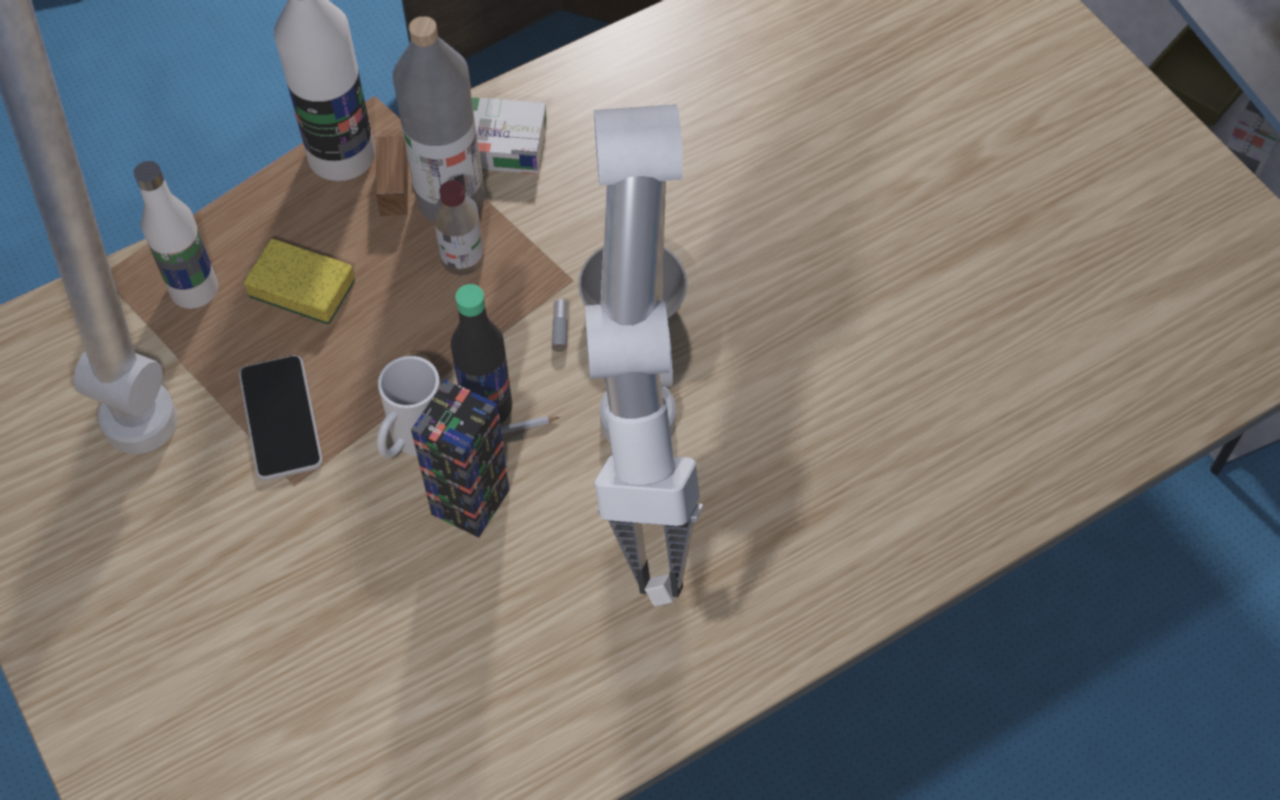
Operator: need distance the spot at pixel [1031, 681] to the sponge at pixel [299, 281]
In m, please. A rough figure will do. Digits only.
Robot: 1.3
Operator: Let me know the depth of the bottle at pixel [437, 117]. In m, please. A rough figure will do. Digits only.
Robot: 2.0
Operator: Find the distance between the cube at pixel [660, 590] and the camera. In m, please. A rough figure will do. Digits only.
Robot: 1.7
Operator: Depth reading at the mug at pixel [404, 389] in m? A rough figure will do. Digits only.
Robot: 2.0
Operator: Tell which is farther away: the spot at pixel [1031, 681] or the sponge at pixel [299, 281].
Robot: spot at pixel [1031, 681]
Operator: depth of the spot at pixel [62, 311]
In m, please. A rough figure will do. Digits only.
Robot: 2.1
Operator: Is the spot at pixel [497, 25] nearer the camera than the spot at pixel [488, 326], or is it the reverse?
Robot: spot at pixel [488, 326]
